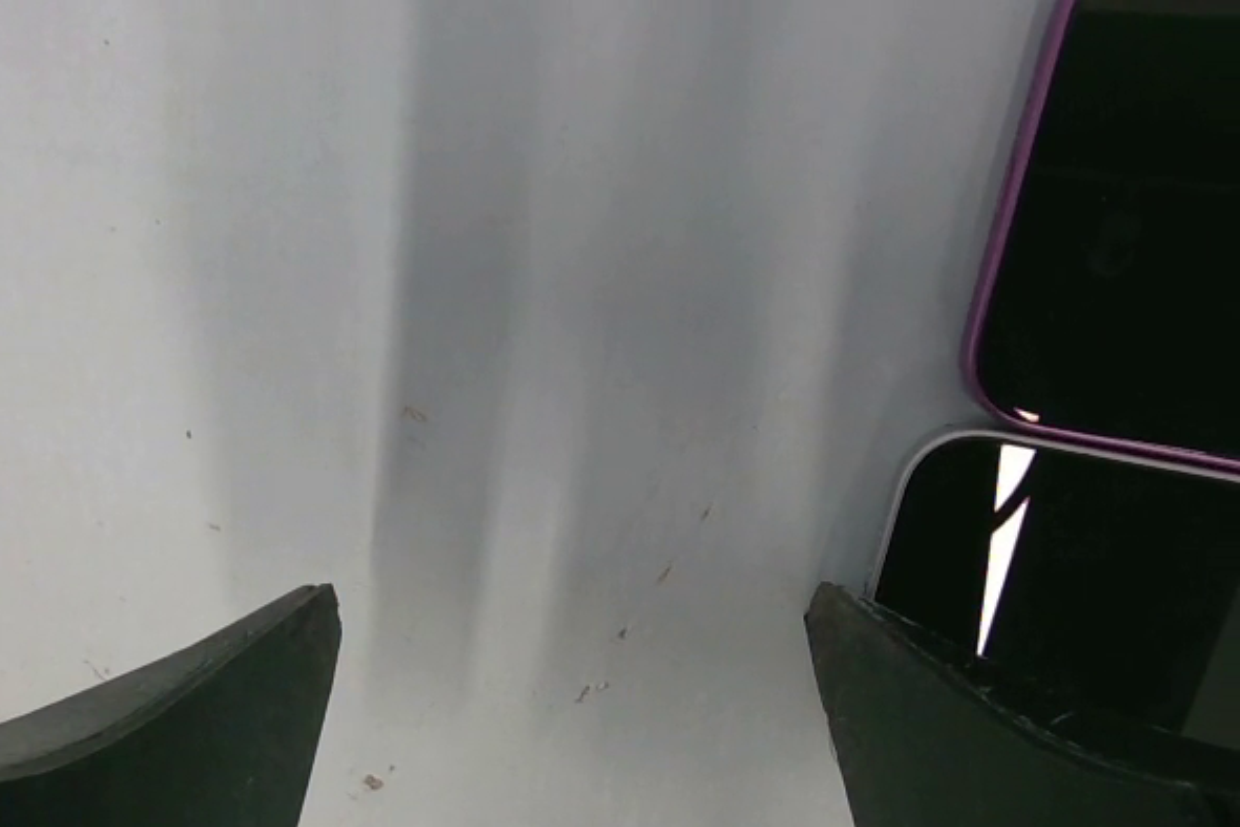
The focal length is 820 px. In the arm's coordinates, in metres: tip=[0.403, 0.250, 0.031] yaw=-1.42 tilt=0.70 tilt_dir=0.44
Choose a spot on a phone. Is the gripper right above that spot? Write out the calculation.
Phone: pixel (1102, 334)
Going straight down, the gripper lands at: (582, 587)
Offset right in the picture: about 0.082 m
Offset up in the picture: about 0.048 m
Picture right, in the arm's axes = (cos(yaw), sin(yaw)) = (cos(-1.42), sin(-1.42)) = (0.150, -0.989)
Picture up, in the arm's axes = (-sin(yaw), cos(yaw)) = (0.989, 0.150)
Move = offset right * picture right + offset up * picture up = 0.082 * (0.150, -0.989) + 0.048 * (0.989, 0.150) = (0.060, -0.074) m
Goal = tip + move = (0.403, 0.250) + (0.060, -0.074) = (0.463, 0.176) m
Length of the move = sqrt(0.060^2 + (-0.074)^2) = 0.095 m
Lined up (within 0.02 m)? 0.095 >= 0.02, so no
